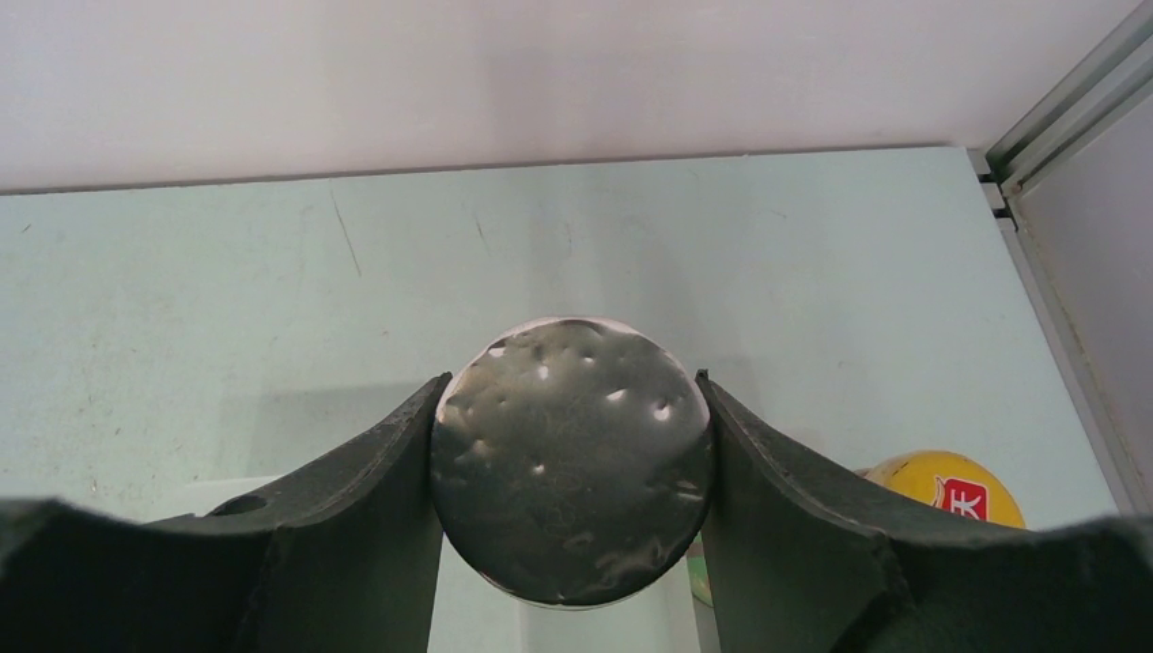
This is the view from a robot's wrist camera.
Input: Jaw opening for the silver-lidded jar? In centimeters, please. No need to be exact. Digits only.
Output: 5
